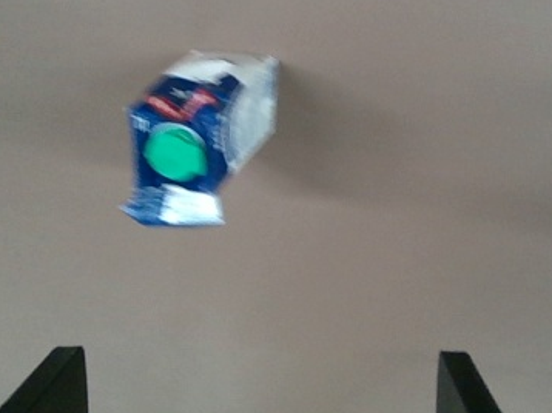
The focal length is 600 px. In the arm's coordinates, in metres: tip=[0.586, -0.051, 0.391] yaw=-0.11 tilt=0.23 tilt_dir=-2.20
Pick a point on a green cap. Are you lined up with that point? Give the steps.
Green cap: at (175, 153)
Where the gripper would land: (340, 81)
Error right in the picture ≈ -0.090 m
Error up in the picture ≈ -0.006 m
Picture right, in the arm's axes = (cos(yaw), sin(yaw)) = (cos(-0.11), sin(-0.11)) = (0.994, -0.110)
Picture up, in the arm's axes = (-sin(yaw), cos(yaw)) = (0.110, 0.994)
Move = error right × picture right + error up × picture up = -0.090 × (0.994, -0.110) + (-0.006) × (0.110, 0.994) = (-0.090, 0.004) m
Target = tip + move = (0.586, -0.051) + (-0.090, 0.004) = (0.496, -0.047) m
Length of the move = √((-0.090)² + 0.004²) = 0.090 m
Lined up (within 0.02 m)? 0.090 ≥ 0.02, so no
